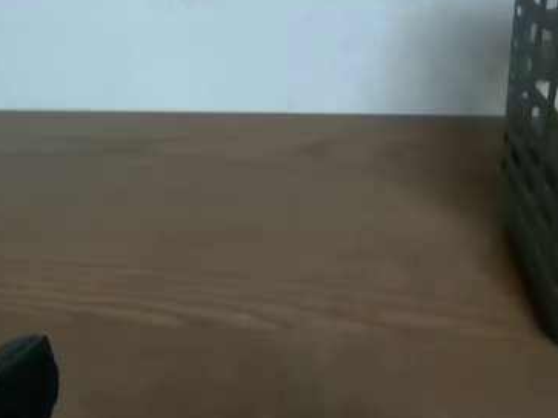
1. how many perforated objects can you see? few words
just one
2. dist the white wall seen at (197, 3) to the spot at (289, 86)? Answer in m. Format: JSON
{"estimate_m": 0.143}
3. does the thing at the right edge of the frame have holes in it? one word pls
Yes
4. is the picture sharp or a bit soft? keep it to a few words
a bit soft and blurry
